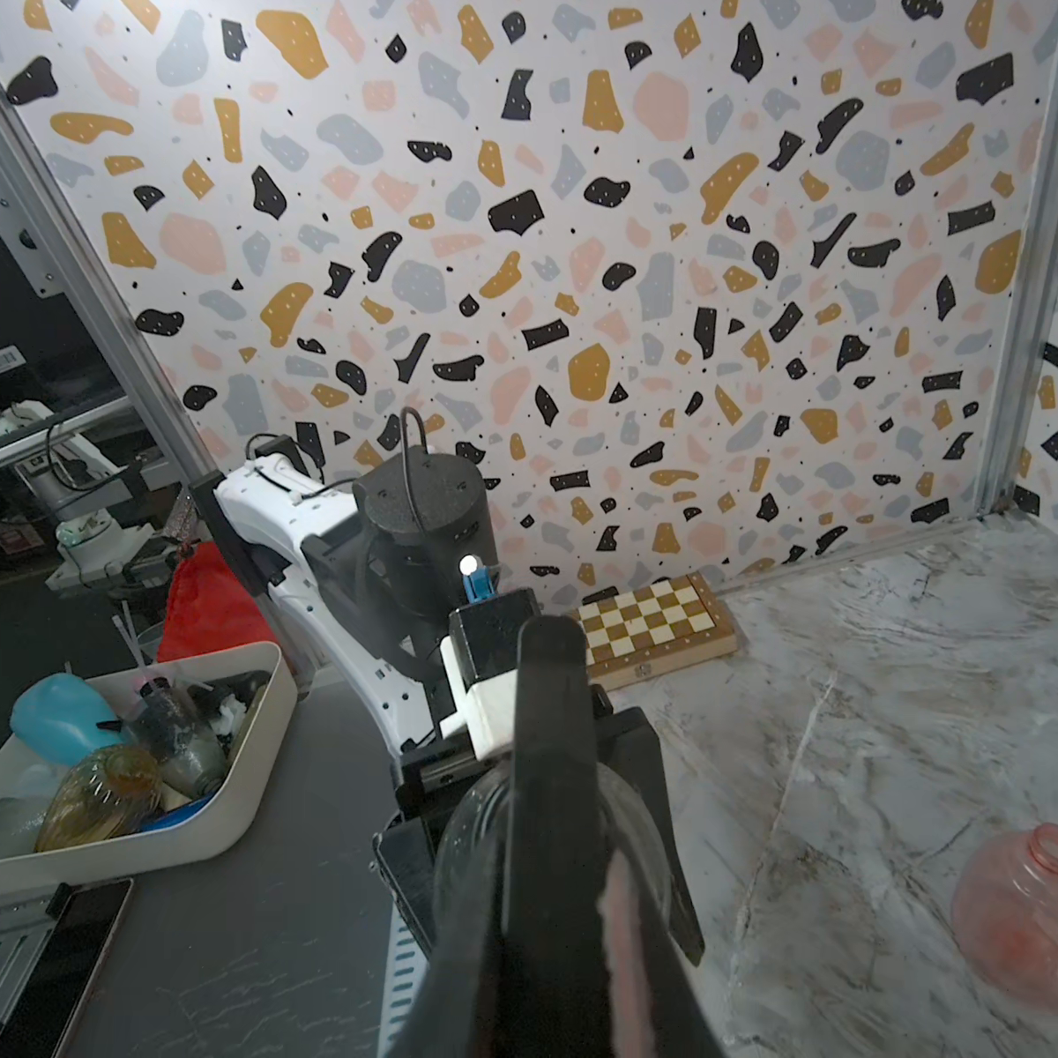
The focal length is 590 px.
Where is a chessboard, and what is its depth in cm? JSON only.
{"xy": [656, 629], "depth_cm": 74.3}
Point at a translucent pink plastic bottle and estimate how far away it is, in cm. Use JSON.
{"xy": [1032, 905], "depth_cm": 38.7}
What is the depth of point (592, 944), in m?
0.067
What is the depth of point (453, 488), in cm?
31.4
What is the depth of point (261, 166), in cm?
58.9
